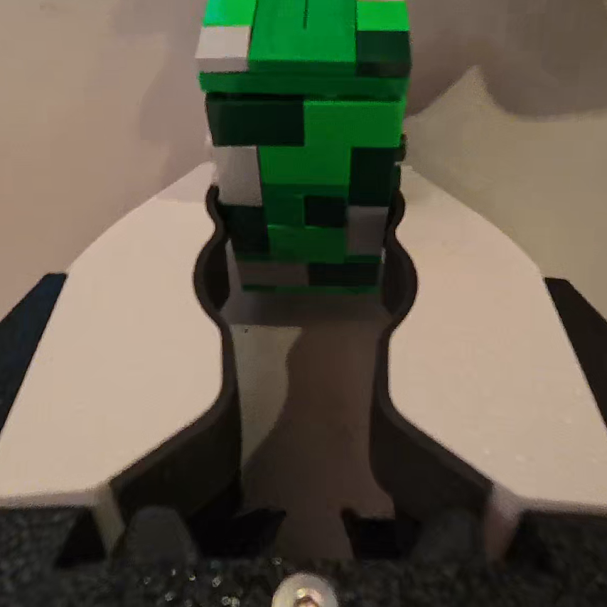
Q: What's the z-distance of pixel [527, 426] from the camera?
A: ~7.3 cm.
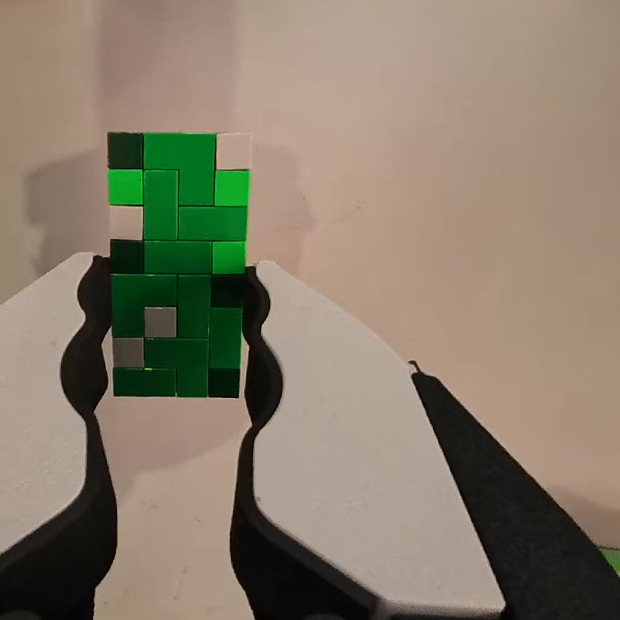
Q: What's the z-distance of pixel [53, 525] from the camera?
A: ~6.4 cm.
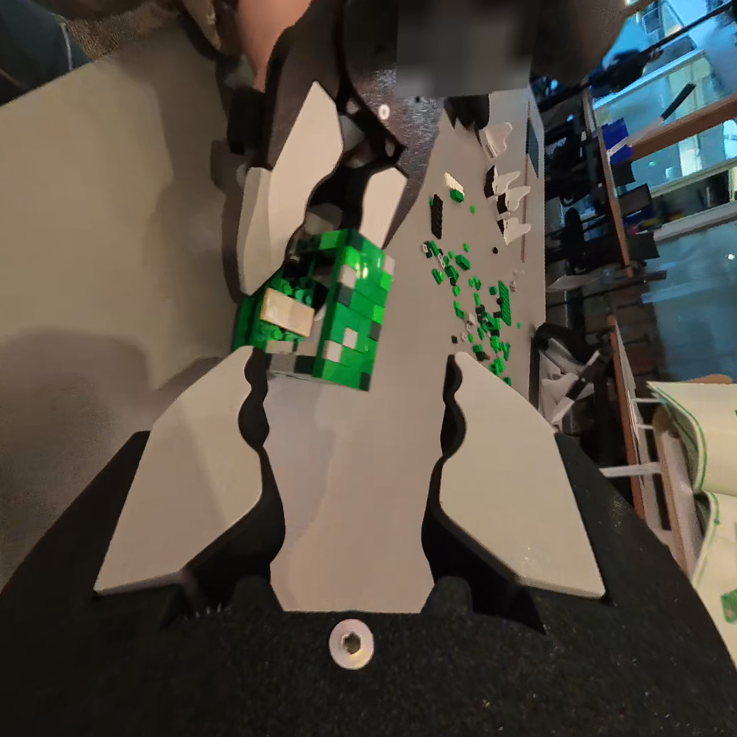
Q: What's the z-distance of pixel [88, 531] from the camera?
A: ~6.4 cm.
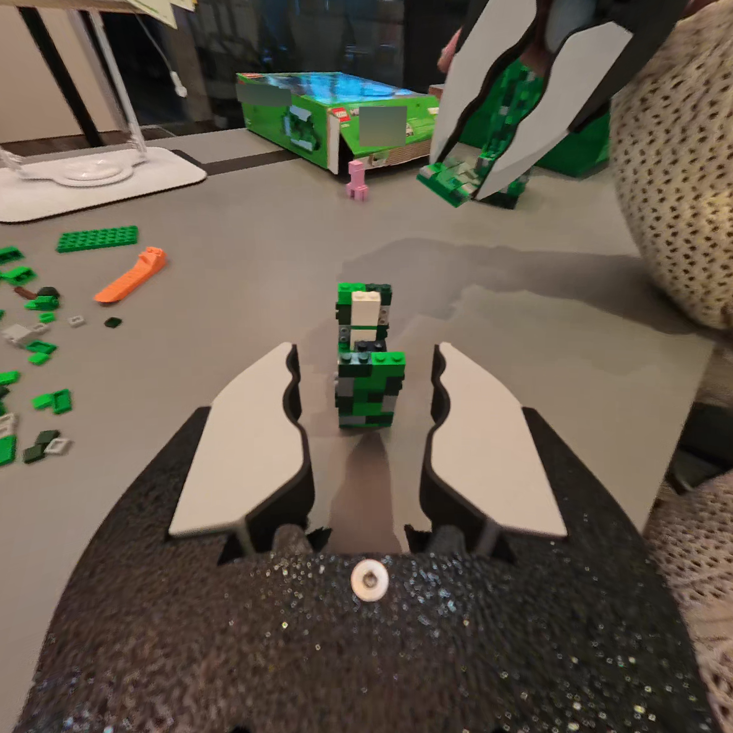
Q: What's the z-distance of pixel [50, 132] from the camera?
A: ~254.7 cm.
